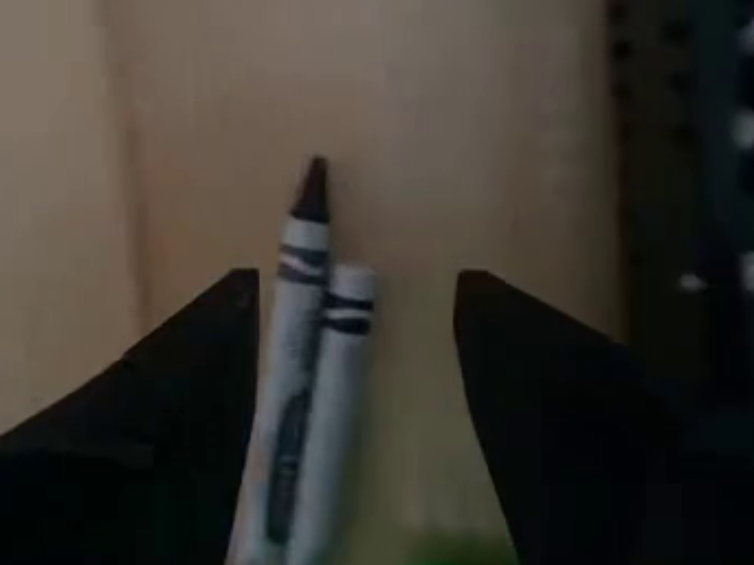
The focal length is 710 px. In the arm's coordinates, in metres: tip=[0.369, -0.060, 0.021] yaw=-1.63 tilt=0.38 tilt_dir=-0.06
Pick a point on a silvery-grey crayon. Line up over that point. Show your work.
Silvery-grey crayon: at (341, 372)
Going straight down, the gripper lands at: (356, 291)
Error right in the image ≈ -0.003 m
Error up in the image ≈ -0.014 m
Image right, in the arm's axes = (cos(yaw), sin(yaw)) = (cos(-1.63), sin(-1.63)) = (-0.059, -0.998)
Image up, in the arm's axes = (-sin(yaw), cos(yaw)) = (0.998, -0.059)
Move = error right × image right + error up × image up = -0.003 × (-0.059, -0.998) + (-0.014) × (0.998, -0.059) = (-0.014, 0.004) m
New position = tip + move = (0.369, -0.060) + (-0.014, 0.004) = (0.355, -0.056) m
Length of the move = √((-0.014)² + 0.004²) = 0.015 m
Lined up already (within 0.02 m)? 0.015 < 0.02, so yes
